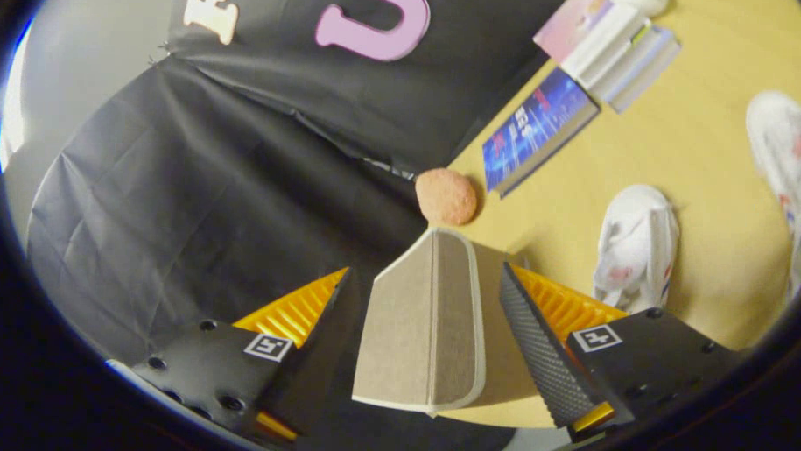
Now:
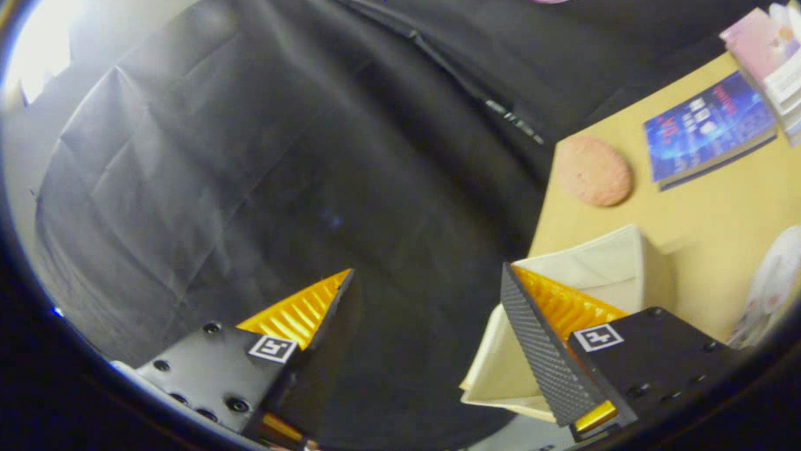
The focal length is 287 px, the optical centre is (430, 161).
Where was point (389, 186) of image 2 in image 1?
[286, 243]
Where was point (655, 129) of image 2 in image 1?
[489, 146]
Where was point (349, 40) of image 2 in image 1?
[240, 123]
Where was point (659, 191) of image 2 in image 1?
[501, 198]
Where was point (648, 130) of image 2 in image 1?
[485, 149]
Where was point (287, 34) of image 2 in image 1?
[191, 122]
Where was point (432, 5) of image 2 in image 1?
[300, 83]
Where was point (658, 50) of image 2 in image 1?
[497, 76]
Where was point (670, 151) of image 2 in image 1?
[499, 161]
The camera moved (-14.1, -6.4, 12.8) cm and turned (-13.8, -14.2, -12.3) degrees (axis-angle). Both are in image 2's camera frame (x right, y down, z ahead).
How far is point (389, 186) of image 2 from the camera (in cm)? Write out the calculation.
In image 1: (286, 243)
Lens distortion: too large to triangulate
Estimated depth ~ 69.6 cm
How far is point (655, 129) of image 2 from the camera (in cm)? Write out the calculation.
In image 1: (489, 146)
Lens distortion: too large to triangulate
Estimated depth ~ 46.1 cm
